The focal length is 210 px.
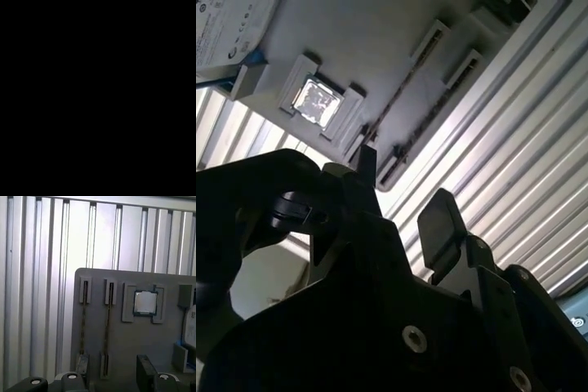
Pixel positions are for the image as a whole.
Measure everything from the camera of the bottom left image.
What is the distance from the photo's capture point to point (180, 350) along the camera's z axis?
306 millimetres

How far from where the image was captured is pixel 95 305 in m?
0.315

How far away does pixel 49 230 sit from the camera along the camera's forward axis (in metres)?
0.315

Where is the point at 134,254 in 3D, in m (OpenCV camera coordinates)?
(0.056, -0.059, 0.325)

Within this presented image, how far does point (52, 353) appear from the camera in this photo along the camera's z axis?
322 millimetres

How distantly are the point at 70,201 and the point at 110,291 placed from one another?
0.468 feet

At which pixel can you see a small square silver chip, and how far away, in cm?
[145,302], 31.1 cm

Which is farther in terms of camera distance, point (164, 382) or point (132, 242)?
point (132, 242)

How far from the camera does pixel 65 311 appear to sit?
1.049 ft

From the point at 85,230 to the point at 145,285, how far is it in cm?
11.9

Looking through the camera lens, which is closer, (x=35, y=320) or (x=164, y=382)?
(x=164, y=382)

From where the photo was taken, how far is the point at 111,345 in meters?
0.320

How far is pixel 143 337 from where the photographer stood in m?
0.323

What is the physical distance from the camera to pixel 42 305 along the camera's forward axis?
0.318m

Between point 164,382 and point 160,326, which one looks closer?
point 164,382

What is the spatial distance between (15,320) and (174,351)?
0.248m

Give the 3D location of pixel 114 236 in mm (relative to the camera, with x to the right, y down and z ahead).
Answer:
(24, -86, 322)

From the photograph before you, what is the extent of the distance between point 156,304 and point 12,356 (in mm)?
232
